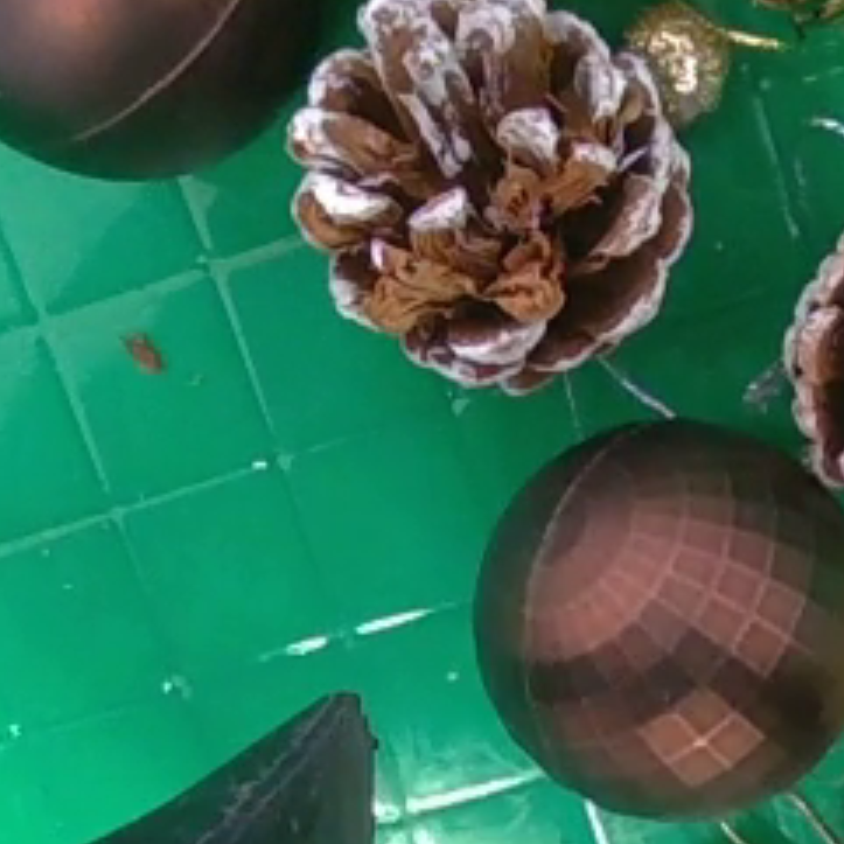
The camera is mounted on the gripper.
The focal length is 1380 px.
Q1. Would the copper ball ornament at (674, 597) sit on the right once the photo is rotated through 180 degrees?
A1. No

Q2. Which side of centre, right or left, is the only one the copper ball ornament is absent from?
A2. Left

